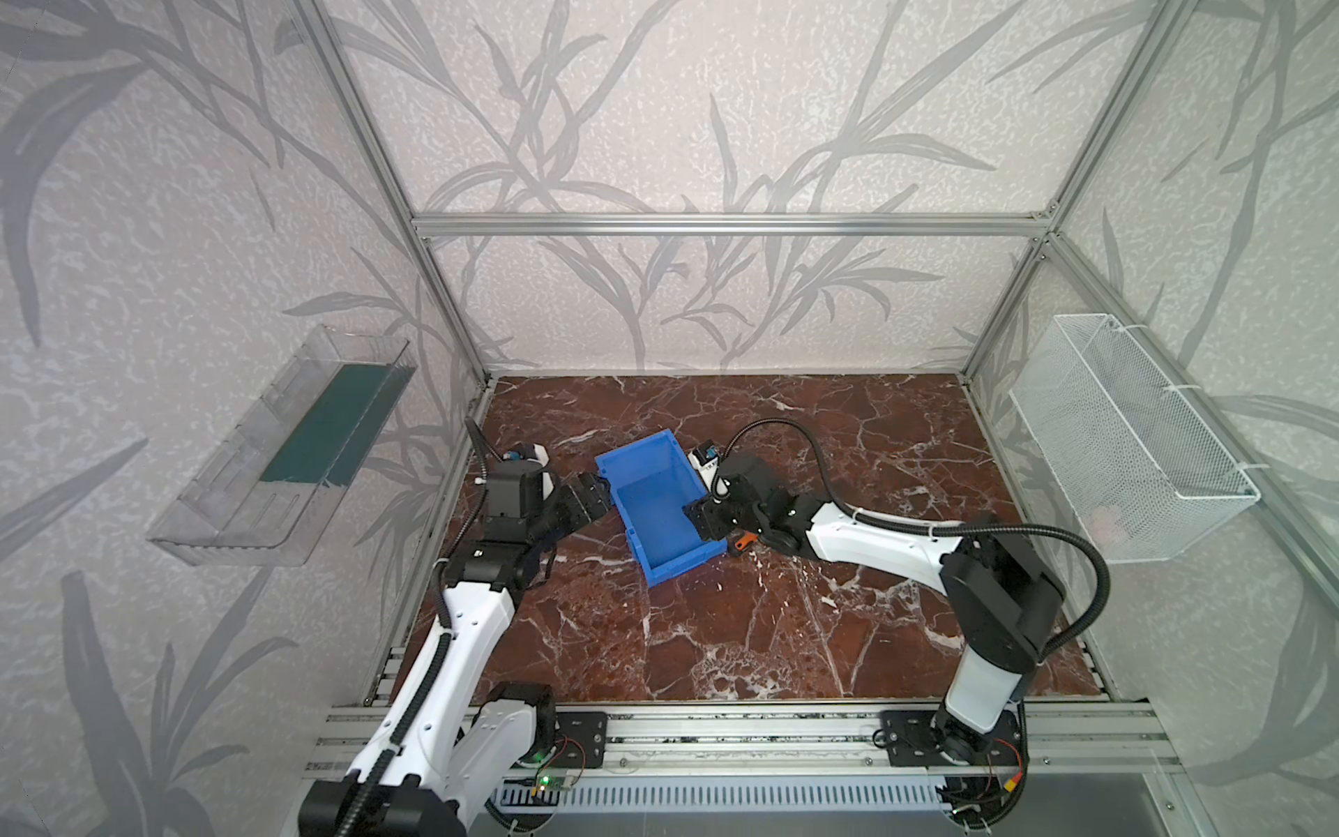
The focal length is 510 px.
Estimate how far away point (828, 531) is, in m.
0.610
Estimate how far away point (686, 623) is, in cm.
86.7
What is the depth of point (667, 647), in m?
0.843
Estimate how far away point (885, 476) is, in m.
1.065
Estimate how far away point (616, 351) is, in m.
1.224
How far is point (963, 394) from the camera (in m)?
1.228
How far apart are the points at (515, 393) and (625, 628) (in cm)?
62.4
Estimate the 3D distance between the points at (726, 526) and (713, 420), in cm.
39.3
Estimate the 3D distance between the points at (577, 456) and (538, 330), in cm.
31.6
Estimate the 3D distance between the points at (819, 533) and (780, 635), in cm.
32.3
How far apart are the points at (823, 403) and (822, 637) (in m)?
0.527
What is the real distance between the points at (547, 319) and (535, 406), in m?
0.202
